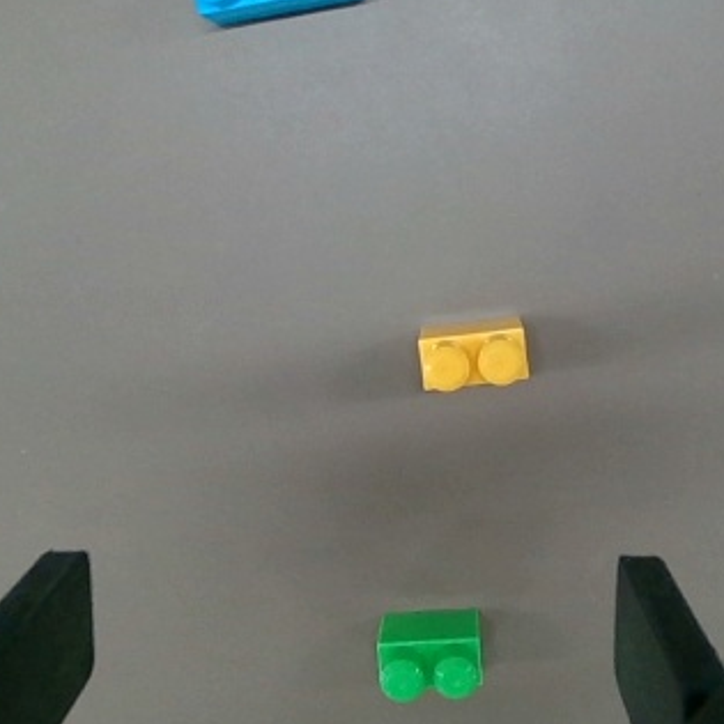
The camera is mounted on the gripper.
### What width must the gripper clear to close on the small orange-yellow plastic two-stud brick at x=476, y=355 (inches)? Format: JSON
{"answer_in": 1.5}

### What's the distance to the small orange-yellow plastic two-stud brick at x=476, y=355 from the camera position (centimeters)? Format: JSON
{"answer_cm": 52.0}

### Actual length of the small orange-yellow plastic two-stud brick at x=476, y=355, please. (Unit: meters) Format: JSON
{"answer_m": 0.059}

